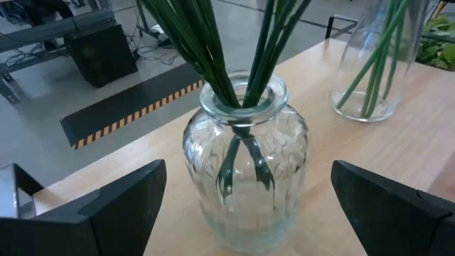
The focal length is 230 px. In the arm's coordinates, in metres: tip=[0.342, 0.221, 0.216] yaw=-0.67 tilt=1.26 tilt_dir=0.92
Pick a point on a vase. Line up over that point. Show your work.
Vase: at (379, 52)
Going straight down, the gripper lands at: (249, 232)
Gap right in the picture ~ 0.105 m
Gap up in the picture ~ 0.099 m
Picture right, in the arm's axes = (cos(yaw), sin(yaw)) = (cos(-0.67), sin(-0.67)) = (0.784, -0.621)
Picture up, in the arm's axes = (-sin(yaw), cos(yaw)) = (0.621, 0.784)
Move = gap right * picture right + gap up * picture up = 0.105 * (0.784, -0.621) + 0.099 * (0.621, 0.784) = (0.144, 0.012) m
New position = tip + move = (0.342, 0.221) + (0.144, 0.012) = (0.486, 0.233) m
Distance to move = sqrt(0.144**2 + 0.012**2) = 0.144 m
Lined up to begin with (within 0.02 m)? 0.144 >= 0.02, so no
